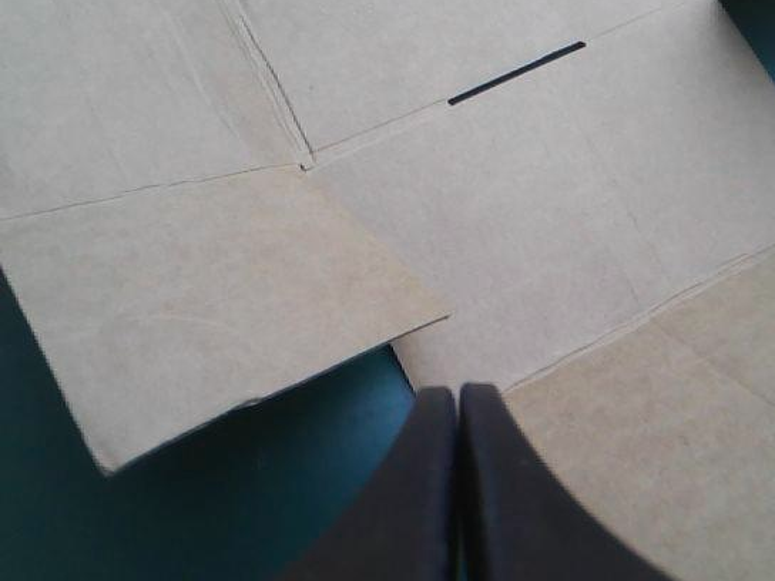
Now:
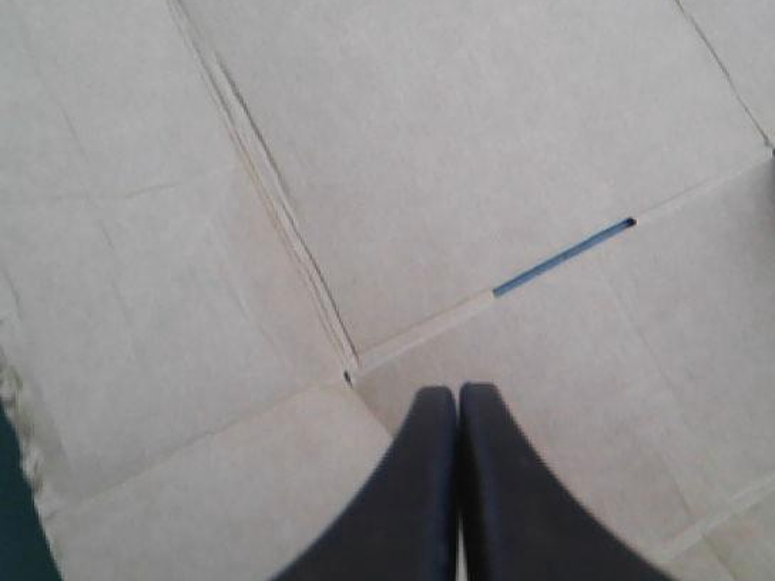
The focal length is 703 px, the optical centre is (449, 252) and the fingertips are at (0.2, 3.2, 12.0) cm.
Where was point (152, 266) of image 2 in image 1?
[110, 45]
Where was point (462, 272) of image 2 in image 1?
[418, 84]
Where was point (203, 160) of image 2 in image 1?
out of view
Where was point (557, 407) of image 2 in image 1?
[509, 203]
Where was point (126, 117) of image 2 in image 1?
out of view
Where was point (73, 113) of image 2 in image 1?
out of view
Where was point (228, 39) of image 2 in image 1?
out of view
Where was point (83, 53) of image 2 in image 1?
out of view
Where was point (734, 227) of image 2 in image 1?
[677, 52]
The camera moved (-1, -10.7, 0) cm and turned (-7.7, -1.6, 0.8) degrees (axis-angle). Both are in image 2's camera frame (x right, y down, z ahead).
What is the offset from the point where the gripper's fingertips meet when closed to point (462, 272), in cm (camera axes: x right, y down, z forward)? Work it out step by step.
Same point in image 1: (418, 84)
Lens distortion: small
With the camera's turn undone = (418, 84) rotated by (7.7, 1.6, -0.8) degrees = (434, -19)
Disparity in y = -19 - 272 = -291 px
Pixels from centre = -19 - 252 = -271 px
Depth = (focal length * move down - pixels from centre * move ahead) / disparity = (703 * (-10.7) - (-271) * 0) / (-291) = (-7522.1 - 0) / (-291) = -7522.1 / (-291) = 25.8 cm
Right of the camera = (x - centre x) * depth / focal length = (462 - 449) * 25.8 / 703 = 0.5 cm
Down from the camera = (y - centre y) * depth / focal length = (272 - 252) * 25.8 / 703 = 0.7 cm
From the fingertips = (right, down, depth) - fingertips = (0.5, 0.7, 25.8) - (0.2, 3.2, 12.0) = (0.3, -2.5, 13.8) cm
Between the fingers? no
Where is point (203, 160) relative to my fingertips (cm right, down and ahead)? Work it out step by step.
Same point in image 1: out of view, so can't triangulate
Depth by eye: about 25.3 cm
Right of the camera = (x - centre x) * depth / focal length = (203 - 449) * 25.3 / 703 = -8.9 cm
Down from the camera = (y - centre y) * depth / focal length = (160 - 252) * 25.3 / 703 = -3.3 cm
From the fingertips = (right, down, depth) - fingertips = (-8.9, -3.3, 25.3) - (0.2, 3.2, 12.0) = (-9.1, -6.5, 13.3) cm
Between the fingers? no
